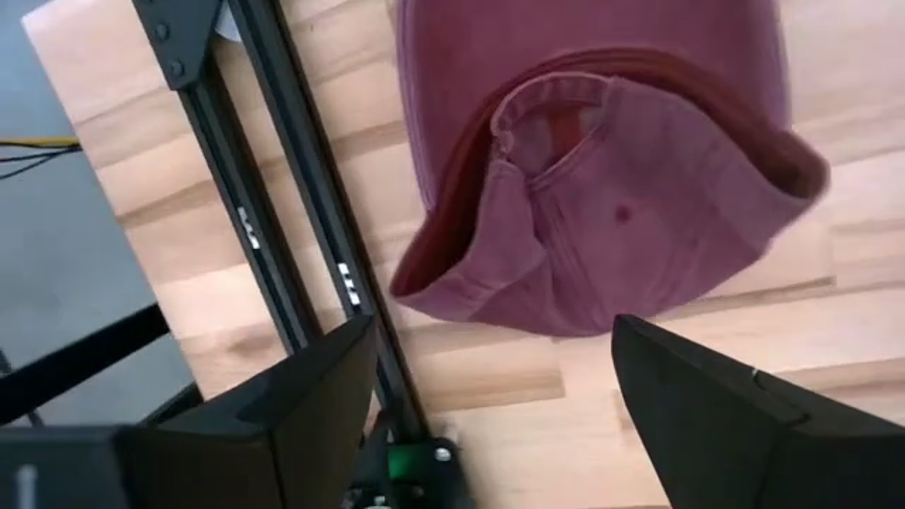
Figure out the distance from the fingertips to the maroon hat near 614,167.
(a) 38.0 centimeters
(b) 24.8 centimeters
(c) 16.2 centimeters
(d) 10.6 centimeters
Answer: c
